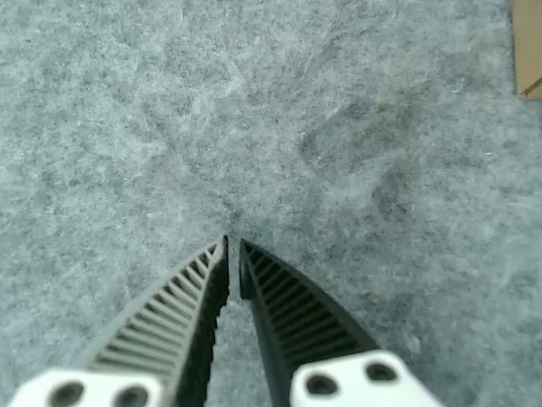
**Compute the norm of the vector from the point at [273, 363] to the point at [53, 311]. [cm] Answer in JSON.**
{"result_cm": 9.7}

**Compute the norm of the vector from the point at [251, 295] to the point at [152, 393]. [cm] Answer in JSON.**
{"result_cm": 4.7}

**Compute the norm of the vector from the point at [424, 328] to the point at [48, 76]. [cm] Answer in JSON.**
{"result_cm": 17.6}

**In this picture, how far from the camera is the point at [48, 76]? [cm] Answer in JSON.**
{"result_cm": 15.7}

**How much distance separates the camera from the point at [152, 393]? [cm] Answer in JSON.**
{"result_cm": 6.8}

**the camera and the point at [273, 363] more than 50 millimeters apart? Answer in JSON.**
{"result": true}

